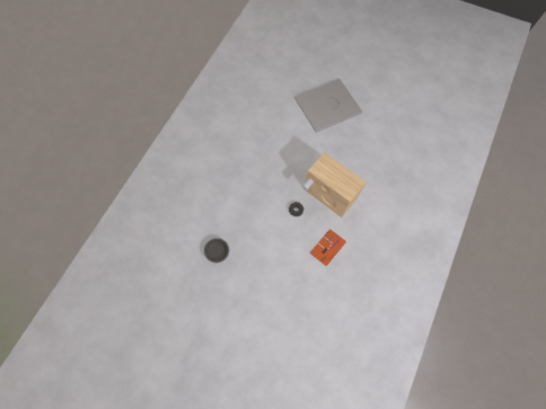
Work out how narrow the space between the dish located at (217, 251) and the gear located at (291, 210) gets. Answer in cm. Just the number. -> 18.2
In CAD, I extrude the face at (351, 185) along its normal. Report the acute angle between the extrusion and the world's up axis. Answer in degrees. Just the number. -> 0
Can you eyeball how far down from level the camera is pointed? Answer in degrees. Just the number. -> 67
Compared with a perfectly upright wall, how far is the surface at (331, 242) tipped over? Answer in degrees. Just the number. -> 90
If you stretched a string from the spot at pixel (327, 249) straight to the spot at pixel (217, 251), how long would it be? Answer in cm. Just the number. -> 28.0
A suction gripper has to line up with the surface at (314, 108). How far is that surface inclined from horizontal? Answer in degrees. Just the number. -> 0
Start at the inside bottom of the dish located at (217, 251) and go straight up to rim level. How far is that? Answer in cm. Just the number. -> 1.6
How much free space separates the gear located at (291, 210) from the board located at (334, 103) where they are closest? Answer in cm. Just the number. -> 22.6
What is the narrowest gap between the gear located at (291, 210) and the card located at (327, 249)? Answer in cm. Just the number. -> 7.9
